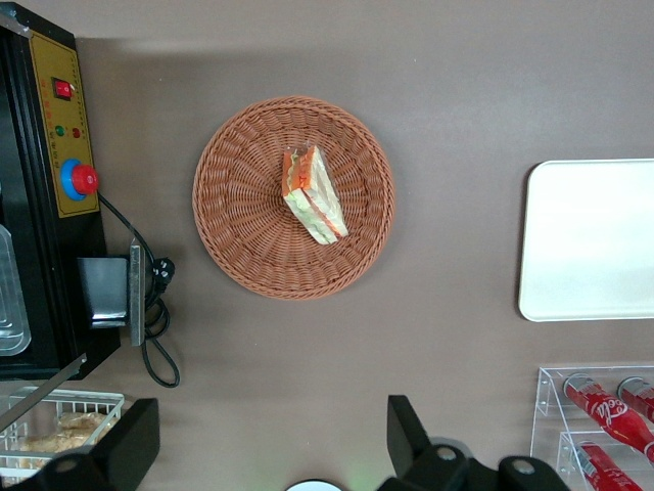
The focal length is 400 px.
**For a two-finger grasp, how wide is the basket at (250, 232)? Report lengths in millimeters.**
287

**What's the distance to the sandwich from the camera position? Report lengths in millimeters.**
488

